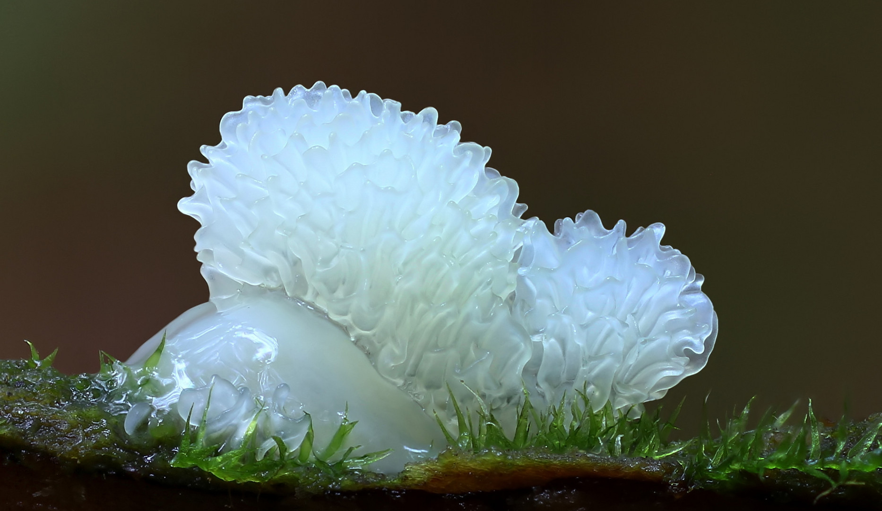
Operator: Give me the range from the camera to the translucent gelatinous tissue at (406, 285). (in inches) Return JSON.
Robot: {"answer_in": 2.0}
